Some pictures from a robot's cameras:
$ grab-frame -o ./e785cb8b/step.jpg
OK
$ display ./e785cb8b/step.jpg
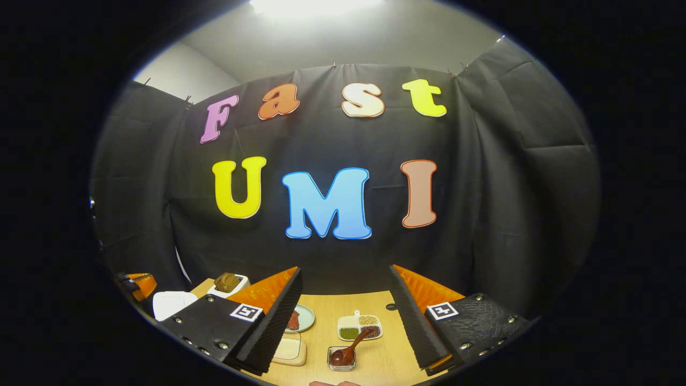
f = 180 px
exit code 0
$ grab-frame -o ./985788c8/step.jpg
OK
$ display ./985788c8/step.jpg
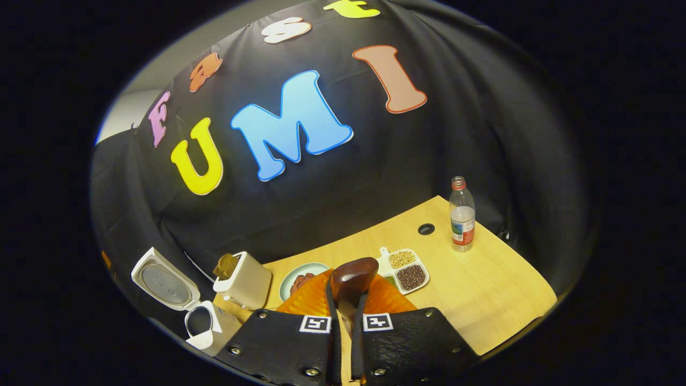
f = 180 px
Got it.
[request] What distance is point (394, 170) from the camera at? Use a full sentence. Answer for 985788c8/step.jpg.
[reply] From where the picture was taken, point (394, 170) is about 51.7 cm away.
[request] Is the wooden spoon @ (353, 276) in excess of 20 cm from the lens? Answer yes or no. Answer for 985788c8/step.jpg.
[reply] no
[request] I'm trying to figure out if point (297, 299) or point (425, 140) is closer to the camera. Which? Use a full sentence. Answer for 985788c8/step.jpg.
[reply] When point (297, 299) and point (425, 140) are compared by distance to the camera, the closer is point (297, 299).
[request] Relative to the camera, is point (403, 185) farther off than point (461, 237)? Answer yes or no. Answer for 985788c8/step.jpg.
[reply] yes
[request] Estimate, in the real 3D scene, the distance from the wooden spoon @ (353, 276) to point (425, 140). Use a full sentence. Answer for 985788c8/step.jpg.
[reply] The straight-line distance between the wooden spoon @ (353, 276) and point (425, 140) is 52.0 cm.
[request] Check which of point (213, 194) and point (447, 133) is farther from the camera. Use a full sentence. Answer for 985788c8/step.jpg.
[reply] Between point (213, 194) and point (447, 133), the greater distance from the camera belongs to point (213, 194).
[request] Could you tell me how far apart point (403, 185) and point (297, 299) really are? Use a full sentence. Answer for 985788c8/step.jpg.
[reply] The estimated distance from point (297, 299) to point (403, 185) is 51.6 cm.
